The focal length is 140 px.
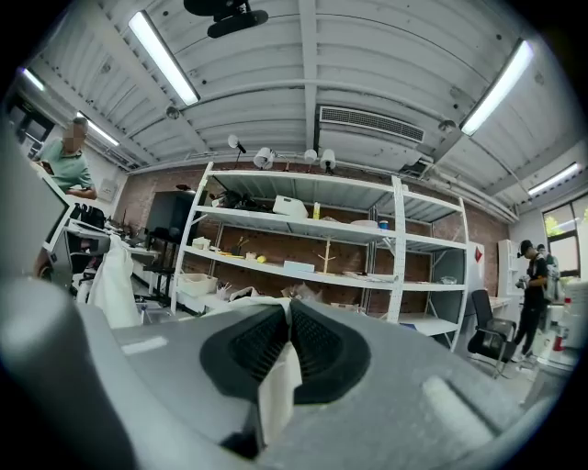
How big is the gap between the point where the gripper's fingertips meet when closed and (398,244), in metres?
1.216

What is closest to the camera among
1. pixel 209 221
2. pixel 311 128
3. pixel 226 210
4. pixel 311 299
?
pixel 311 299

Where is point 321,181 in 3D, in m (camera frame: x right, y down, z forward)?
(0.260, -0.449, 1.158)

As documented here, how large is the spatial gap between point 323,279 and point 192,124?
2.860 metres

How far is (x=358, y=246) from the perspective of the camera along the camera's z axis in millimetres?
1611

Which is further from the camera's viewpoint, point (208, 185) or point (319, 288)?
point (208, 185)

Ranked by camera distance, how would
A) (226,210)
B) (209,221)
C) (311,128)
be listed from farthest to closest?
(209,221) > (311,128) > (226,210)

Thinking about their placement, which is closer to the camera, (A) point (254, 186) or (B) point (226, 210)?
(B) point (226, 210)

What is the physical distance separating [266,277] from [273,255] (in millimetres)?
285

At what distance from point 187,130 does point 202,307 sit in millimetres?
2731

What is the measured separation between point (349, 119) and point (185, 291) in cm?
230.8

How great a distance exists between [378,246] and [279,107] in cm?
209.8

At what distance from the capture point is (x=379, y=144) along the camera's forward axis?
4.276 feet

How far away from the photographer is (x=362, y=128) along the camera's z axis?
4.045 feet

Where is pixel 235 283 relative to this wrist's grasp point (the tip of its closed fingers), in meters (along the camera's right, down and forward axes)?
(-0.713, 0.604, 1.557)

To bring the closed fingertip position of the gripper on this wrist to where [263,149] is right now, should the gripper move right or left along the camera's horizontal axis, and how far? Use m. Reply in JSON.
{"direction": "left", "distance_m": 0.294}

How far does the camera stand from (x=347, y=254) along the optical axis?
1.607m

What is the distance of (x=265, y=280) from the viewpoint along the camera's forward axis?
5.381ft

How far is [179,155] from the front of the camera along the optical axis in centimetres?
228.2

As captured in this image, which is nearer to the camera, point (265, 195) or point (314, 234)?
point (314, 234)

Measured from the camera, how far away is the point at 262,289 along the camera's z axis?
1.618m

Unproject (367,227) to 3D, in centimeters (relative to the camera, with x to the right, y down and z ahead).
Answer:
(59.6, -4.2, 101.2)

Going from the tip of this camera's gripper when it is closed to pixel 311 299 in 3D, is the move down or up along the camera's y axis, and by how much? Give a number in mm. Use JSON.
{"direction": "down", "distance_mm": 505}

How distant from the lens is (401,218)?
996 mm

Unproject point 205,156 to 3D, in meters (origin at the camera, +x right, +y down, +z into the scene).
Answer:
(-1.497, -1.326, 2.010)

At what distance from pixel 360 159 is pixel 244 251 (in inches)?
77.81

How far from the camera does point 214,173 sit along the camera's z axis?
50.54 inches
